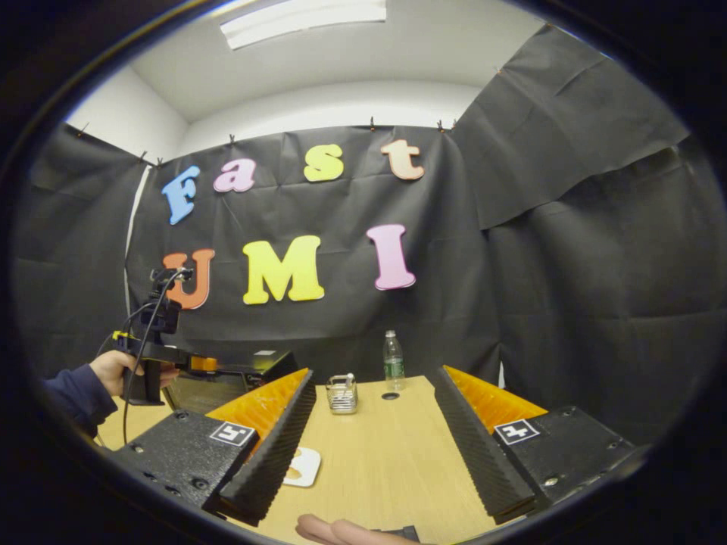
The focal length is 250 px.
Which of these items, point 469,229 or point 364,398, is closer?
point 364,398

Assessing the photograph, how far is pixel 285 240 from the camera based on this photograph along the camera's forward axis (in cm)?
103.5

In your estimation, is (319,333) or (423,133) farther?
(423,133)

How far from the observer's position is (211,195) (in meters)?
1.05

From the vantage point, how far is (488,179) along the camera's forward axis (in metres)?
0.92

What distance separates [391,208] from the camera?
1.08 metres

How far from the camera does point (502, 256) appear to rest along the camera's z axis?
889mm

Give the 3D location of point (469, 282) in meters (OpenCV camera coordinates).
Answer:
(0.452, 0.048, 0.972)

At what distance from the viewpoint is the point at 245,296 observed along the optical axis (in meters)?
0.96

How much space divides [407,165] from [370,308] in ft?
2.70

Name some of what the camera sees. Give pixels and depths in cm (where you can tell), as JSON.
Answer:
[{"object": "bottle", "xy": [394, 362], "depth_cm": 72.6}, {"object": "white plate", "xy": [300, 467]}, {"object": "wooden table", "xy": [385, 455], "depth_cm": 35.1}, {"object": "oven", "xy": [248, 371], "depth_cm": 44.1}]

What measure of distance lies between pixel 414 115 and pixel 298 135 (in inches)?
29.46

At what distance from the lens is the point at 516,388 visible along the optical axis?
73.5cm

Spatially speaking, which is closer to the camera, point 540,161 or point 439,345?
point 540,161

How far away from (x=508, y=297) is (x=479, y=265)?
0.21 metres

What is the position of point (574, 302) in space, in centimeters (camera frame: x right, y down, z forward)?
(63.4, 9.8, 52.4)

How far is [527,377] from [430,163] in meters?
1.20

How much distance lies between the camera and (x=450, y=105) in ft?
4.15
